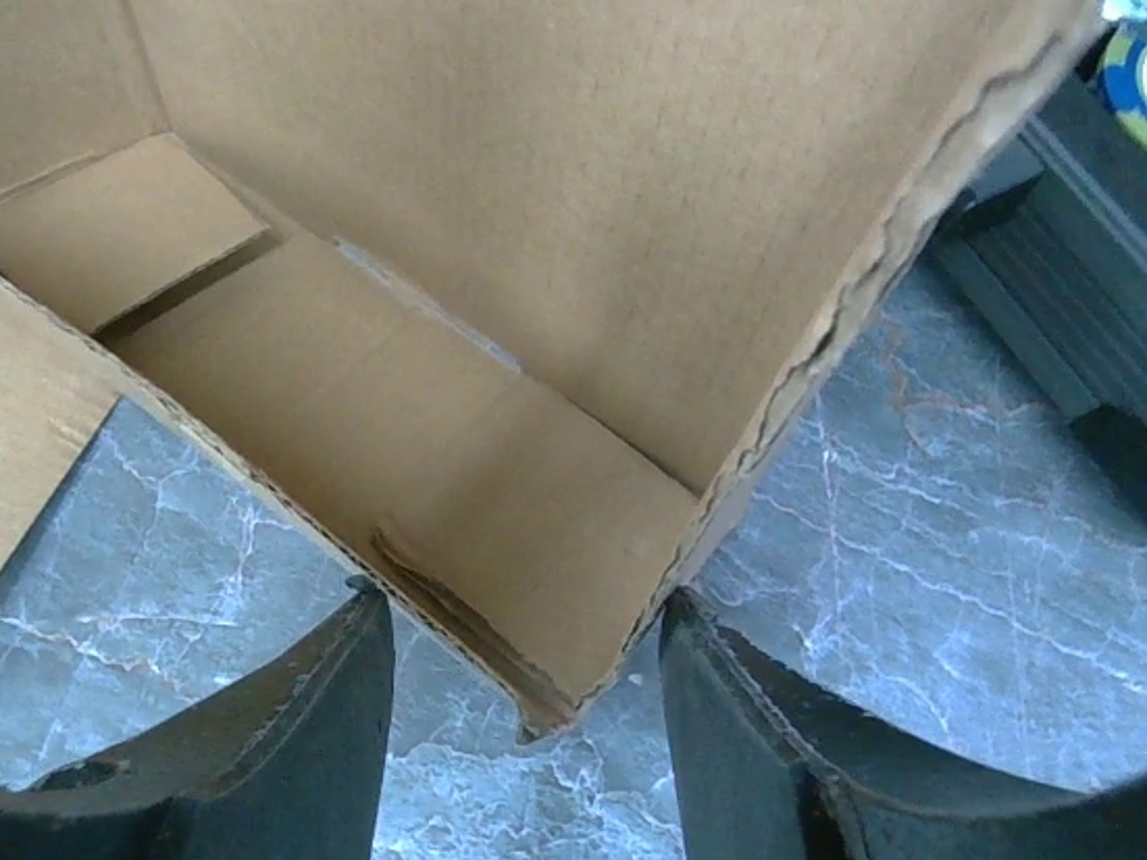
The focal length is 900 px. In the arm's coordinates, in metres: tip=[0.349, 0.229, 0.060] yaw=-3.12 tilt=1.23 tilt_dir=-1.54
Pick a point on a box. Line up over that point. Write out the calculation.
Box: pixel (290, 196)
Spot straight below the gripper: (530, 653)
Gap right in the image ≈ -0.060 m
Gap up in the image ≈ 0.111 m
Image right, in the arm's axes = (cos(yaw), sin(yaw)) = (cos(-3.12), sin(-3.12)) = (-1.000, -0.022)
Image up, in the arm's axes = (-sin(yaw), cos(yaw)) = (0.022, -1.000)
Move = gap right * image right + gap up * image up = -0.060 * (-1.000, -0.022) + 0.111 * (0.022, -1.000) = (0.062, -0.110) m
Target = tip + move = (0.349, 0.229) + (0.062, -0.110) = (0.411, 0.119) m
Length of the move = sqrt(0.062^2 + (-0.110)^2) = 0.126 m
Lined up before moving (within 0.02 m)? 0.126 >= 0.02, so no
